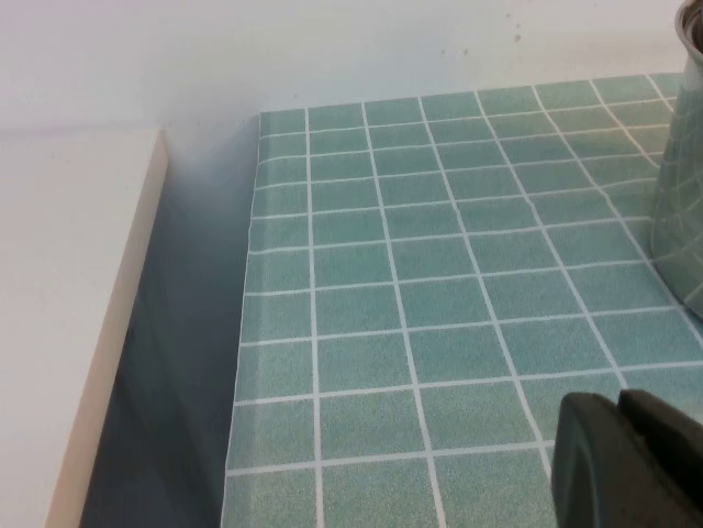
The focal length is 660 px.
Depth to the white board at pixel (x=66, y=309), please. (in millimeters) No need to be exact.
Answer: 419 mm
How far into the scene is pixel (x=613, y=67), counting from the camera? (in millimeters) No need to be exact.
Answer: 577 mm
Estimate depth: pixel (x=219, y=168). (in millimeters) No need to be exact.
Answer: 616 mm
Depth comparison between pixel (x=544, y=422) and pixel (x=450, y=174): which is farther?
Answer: Pixel (x=450, y=174)
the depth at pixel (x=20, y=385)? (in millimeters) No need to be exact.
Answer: 373 mm
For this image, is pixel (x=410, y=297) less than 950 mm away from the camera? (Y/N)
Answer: Y
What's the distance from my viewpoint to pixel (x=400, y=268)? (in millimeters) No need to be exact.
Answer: 407 mm
